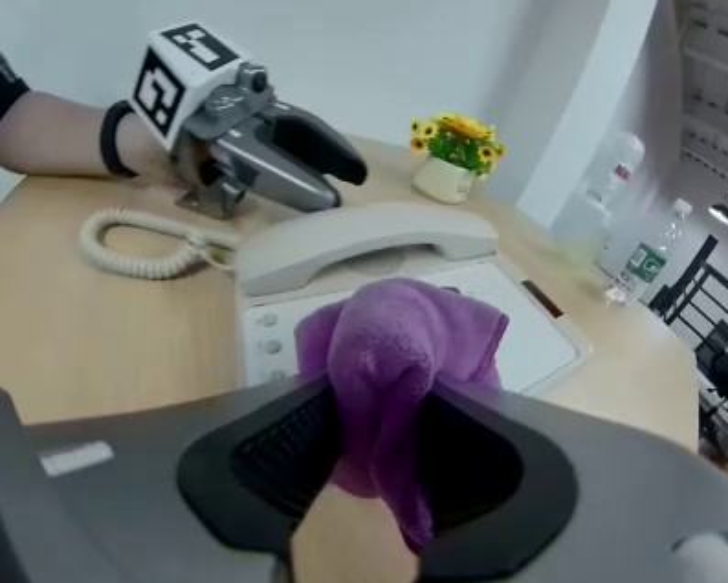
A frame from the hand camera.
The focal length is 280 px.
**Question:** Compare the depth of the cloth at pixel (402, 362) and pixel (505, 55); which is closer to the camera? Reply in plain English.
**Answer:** For the cloth at pixel (402, 362) versus pixel (505, 55), closer to the camera is the cloth at pixel (402, 362).

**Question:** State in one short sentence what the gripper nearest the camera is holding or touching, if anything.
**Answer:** The gripper is holding a purple cloth.

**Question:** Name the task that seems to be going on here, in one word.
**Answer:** Cleaning

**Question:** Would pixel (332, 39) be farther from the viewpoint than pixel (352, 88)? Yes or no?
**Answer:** no

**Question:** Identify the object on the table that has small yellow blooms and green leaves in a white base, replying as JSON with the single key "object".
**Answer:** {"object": "potted flowers"}

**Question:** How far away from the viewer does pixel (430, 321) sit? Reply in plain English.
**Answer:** Pixel (430, 321) sits 10.6 cm from the camera.

